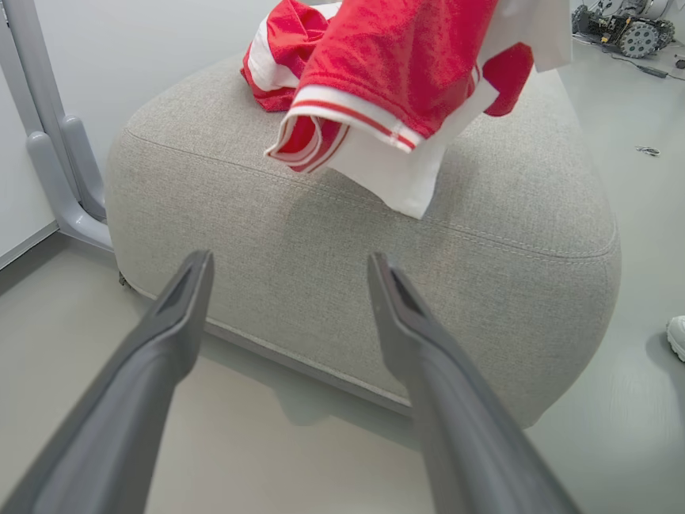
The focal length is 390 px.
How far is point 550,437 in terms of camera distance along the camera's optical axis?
579 millimetres

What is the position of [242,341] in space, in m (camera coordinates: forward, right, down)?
(0.498, -0.130, 0.112)

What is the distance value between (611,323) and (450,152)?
1.884 ft

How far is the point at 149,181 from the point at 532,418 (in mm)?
477

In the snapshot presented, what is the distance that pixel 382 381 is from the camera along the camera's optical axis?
442 millimetres

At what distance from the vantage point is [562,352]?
37.1 cm

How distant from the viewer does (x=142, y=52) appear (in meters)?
0.684

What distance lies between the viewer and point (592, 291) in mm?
354

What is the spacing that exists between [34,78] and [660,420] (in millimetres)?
1065

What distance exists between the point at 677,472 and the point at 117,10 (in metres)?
1.106

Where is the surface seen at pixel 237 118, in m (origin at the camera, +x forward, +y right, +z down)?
(0.393, -0.110, -0.148)

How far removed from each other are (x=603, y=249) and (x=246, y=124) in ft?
1.138

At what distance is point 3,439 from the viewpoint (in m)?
0.415

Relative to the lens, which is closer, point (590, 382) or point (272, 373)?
point (272, 373)

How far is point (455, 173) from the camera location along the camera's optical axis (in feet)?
1.212

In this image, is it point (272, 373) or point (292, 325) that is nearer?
point (292, 325)

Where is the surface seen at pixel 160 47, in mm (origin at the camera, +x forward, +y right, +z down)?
(727, -371, -434)

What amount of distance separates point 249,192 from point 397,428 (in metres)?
0.382

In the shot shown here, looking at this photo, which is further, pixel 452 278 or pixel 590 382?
pixel 590 382

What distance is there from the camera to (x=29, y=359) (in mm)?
495

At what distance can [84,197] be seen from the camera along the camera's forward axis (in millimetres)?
646

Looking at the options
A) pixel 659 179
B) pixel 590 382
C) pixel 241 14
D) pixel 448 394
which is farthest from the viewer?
pixel 659 179

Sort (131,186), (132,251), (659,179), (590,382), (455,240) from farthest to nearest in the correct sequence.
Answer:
(659,179) → (590,382) → (132,251) → (131,186) → (455,240)
